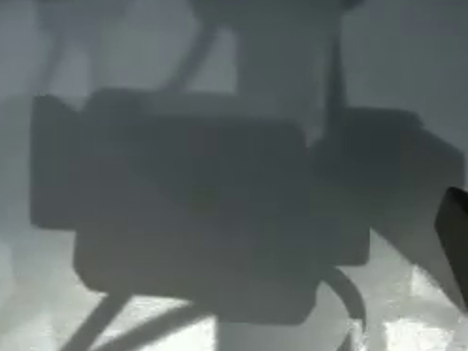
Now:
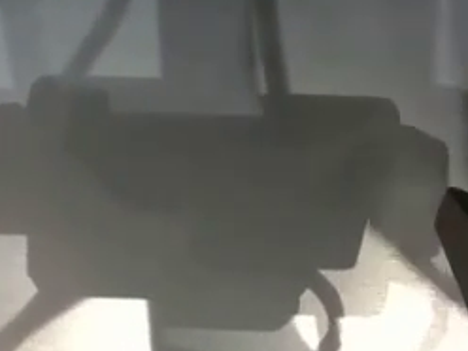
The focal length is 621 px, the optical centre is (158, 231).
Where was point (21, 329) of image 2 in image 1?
[86, 336]
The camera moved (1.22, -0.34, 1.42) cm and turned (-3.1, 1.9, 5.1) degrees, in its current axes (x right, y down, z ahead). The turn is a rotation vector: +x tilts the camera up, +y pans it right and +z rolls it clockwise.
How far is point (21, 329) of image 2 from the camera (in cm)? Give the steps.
Same point in image 1: (86, 336)
Lens distortion: small
Without the rotation = (86, 336) rotated by (3.1, -1.9, -5.1) degrees = (74, 309)
Parallax in x = 74 - 21 = 53 px
Pixels from centre = 74 - 158 = -84 px
Depth = (focal length × move right - pixels from centre × move ahead) / parallax = (621 × 1.22 - (-84) × 1.42) / 53 = (757.62 - (-119.28)) / 53 = 876.9 / 53 = 16.5 cm
